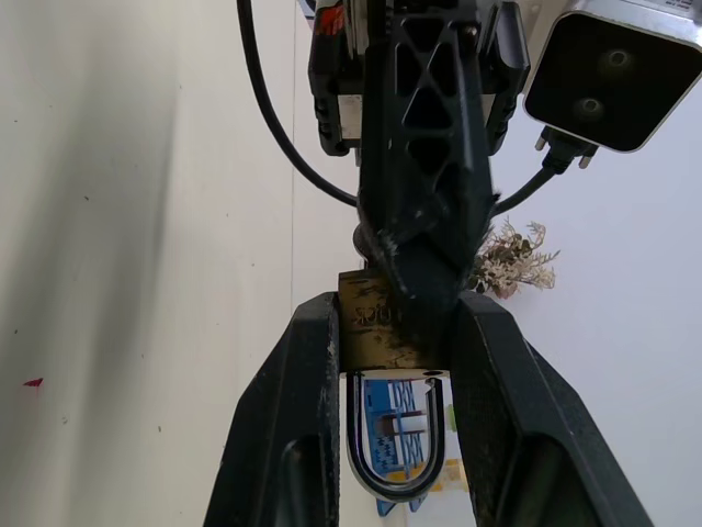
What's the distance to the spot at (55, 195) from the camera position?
about 182 mm

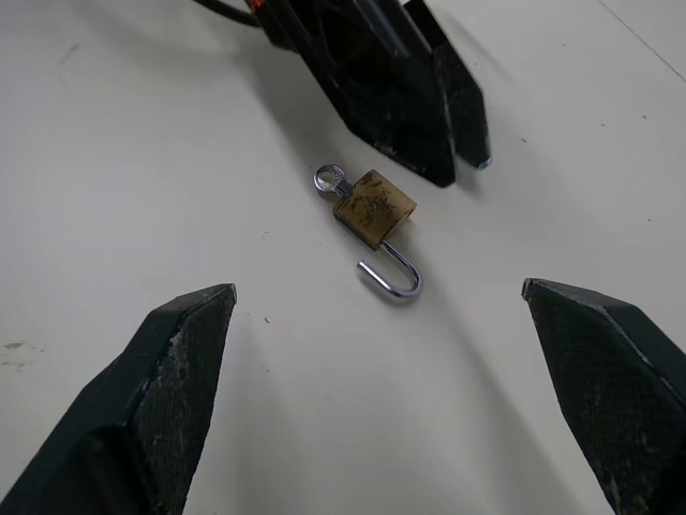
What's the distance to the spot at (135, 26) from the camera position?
about 198 mm

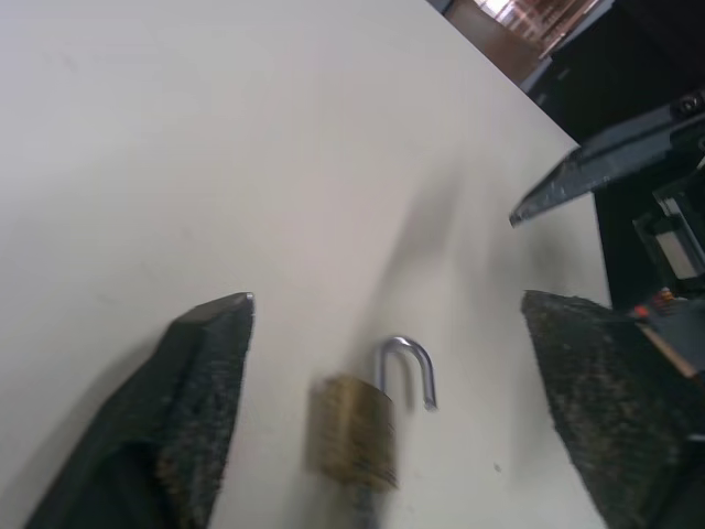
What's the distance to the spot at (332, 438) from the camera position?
about 108 mm

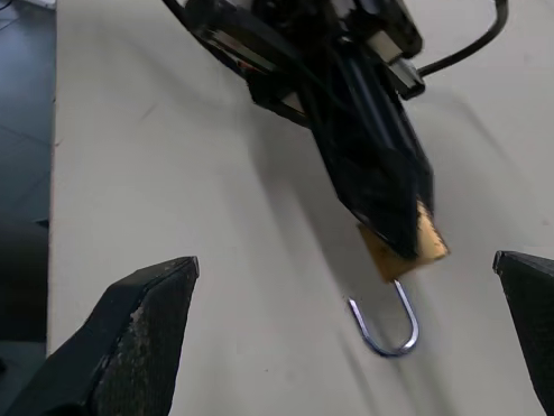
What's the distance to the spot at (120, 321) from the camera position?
about 69 mm

